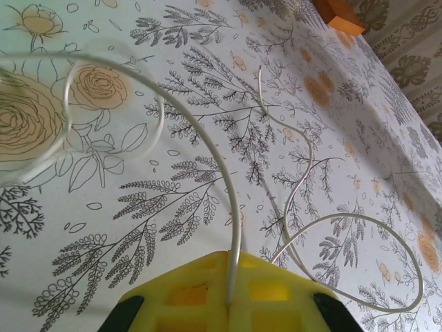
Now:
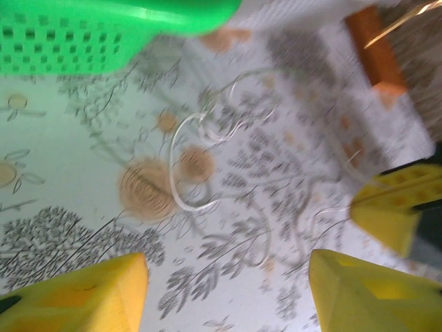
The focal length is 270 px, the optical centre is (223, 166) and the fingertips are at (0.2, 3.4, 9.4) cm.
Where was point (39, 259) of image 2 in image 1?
out of view
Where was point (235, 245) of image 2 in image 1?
[179, 195]
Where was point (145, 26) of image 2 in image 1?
out of view
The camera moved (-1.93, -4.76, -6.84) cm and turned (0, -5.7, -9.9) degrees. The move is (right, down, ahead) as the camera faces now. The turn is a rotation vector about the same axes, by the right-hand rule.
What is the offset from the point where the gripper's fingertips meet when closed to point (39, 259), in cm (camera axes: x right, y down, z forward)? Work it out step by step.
Same point in image 1: out of view, so can't triangulate
Depth ≈ 13.2 cm
Right of the camera = (x - centre x) · depth / focal length = (39 - 223) · 13.2 / 270 = -9.0 cm
Down from the camera = (y - centre y) · depth / focal length = (259 - 166) · 13.2 / 270 = 4.5 cm
Offset = (right, down, depth) - fingertips = (-9.0, 4.5, 13.2) - (0.2, 3.4, 9.4) = (-9.2, 1.1, 3.8) cm
Between the fingers? no
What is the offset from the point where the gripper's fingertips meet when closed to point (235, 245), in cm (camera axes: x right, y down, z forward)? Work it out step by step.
Same point in image 1: (179, 195)
Lens distortion: small
With the camera's turn undone = (179, 195) rotated by (0, 5.7, 9.9) degrees = (202, 189)
Disparity in y = 189 - 245 = -56 px
Pixels from centre = 189 - 166 = 23 px
Depth = (focal length · move down - pixels from centre · move ahead) / disparity = (270 · (-4.76) - 23 · (-6.84)) / (-56) = (-1285.2 - (-157.32)) / (-56) = -1127.88 / (-56) = 20.1 cm
Right of the camera = (x - centre x) · depth / focal length = (235 - 223) · 20.1 / 270 = 0.9 cm
Down from the camera = (y - centre y) · depth / focal length = (245 - 166) · 20.1 / 270 = 5.9 cm
Offset = (right, down, depth) - fingertips = (0.9, 5.9, 20.1) - (0.2, 3.4, 9.4) = (0.7, 2.5, 10.7) cm
Between the fingers? no
